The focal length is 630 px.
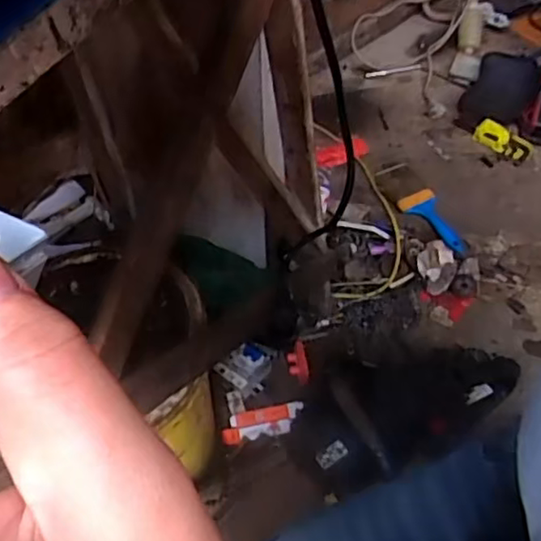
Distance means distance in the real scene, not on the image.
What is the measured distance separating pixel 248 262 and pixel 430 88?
592 mm

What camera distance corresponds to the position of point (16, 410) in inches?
4.55

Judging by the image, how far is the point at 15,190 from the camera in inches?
48.73

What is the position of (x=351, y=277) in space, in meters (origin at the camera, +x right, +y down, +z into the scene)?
(0.143, 0.012, 1.125)

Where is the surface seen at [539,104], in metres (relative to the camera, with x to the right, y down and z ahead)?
(0.536, -0.330, 1.269)

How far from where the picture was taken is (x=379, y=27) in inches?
56.96

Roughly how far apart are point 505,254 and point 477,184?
0.15m

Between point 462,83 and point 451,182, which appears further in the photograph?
point 462,83

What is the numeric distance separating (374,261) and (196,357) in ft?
1.94

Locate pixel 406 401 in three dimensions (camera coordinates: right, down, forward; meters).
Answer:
(0.175, 0.169, 0.817)

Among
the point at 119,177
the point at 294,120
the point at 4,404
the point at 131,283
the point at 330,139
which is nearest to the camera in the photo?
the point at 4,404

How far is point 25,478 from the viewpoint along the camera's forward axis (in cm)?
11.6

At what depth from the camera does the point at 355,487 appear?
822 mm

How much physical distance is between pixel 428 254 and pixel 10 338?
108.2 cm

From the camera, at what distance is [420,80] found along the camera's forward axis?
54.91 inches

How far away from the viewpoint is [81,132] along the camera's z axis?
1.00m

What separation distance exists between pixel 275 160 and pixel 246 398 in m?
0.38

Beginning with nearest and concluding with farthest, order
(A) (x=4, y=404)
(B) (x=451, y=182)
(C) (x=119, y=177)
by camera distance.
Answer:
(A) (x=4, y=404), (C) (x=119, y=177), (B) (x=451, y=182)

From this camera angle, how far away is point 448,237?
1145 millimetres

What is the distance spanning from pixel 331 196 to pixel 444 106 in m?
0.35

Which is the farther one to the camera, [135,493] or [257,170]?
[257,170]

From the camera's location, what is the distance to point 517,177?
1221 mm

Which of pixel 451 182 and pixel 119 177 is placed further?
pixel 451 182
